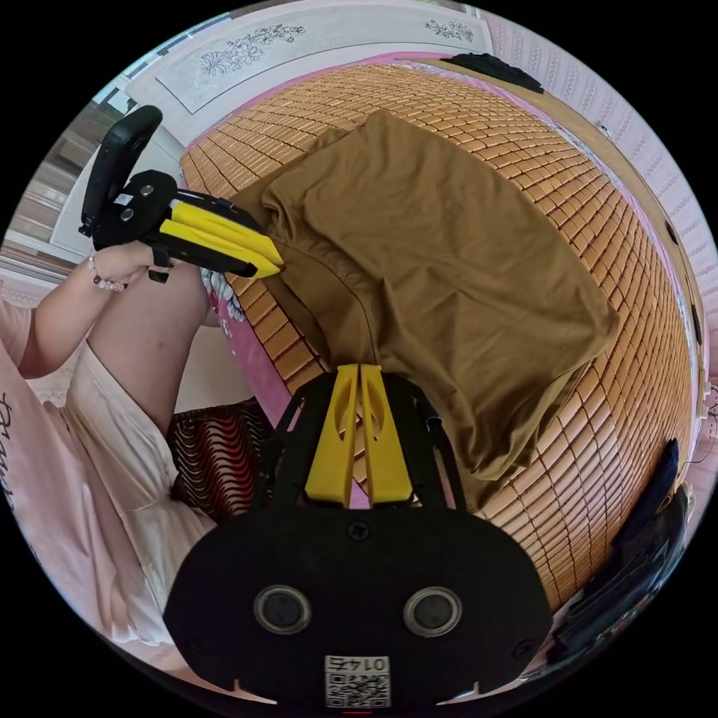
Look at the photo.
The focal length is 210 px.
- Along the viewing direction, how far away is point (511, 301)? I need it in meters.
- I'd estimate 0.182 meters.
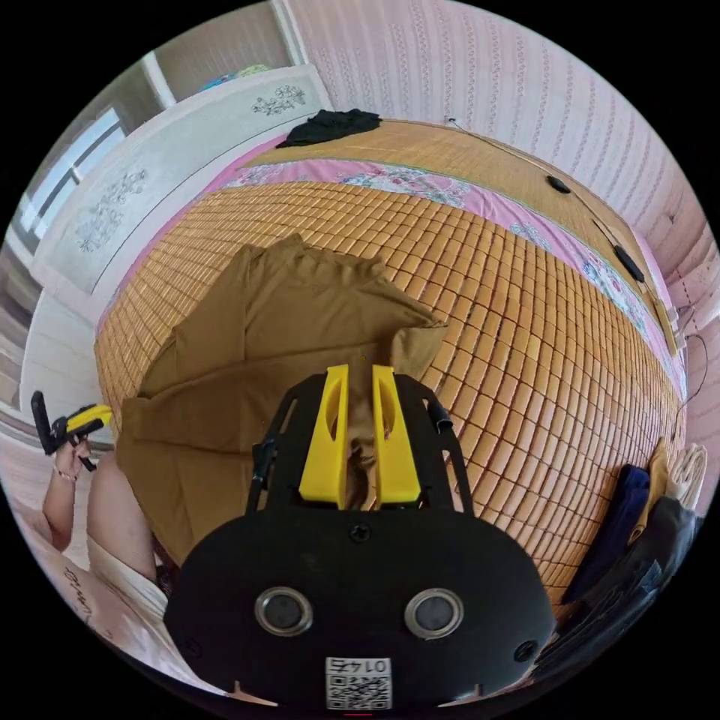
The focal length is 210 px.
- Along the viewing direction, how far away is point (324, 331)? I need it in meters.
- I'd estimate 0.301 meters.
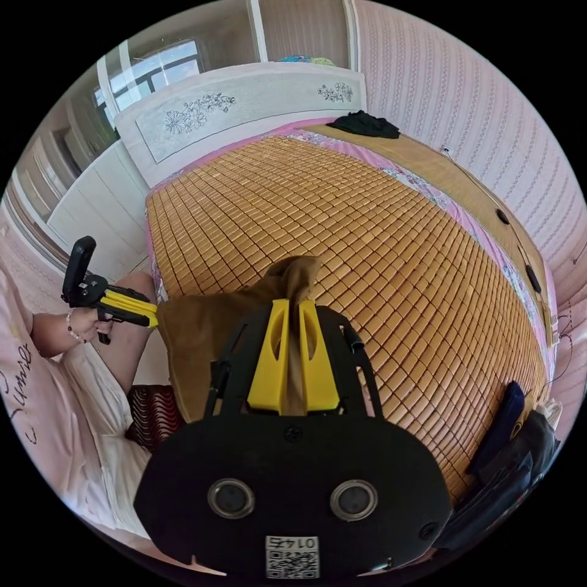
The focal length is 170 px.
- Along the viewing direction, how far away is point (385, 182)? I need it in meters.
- I'd estimate 0.517 meters.
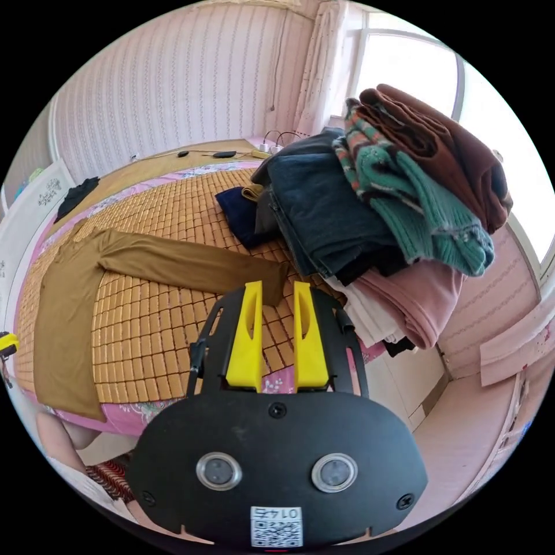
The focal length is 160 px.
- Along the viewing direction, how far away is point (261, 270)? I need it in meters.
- I'd estimate 0.497 meters.
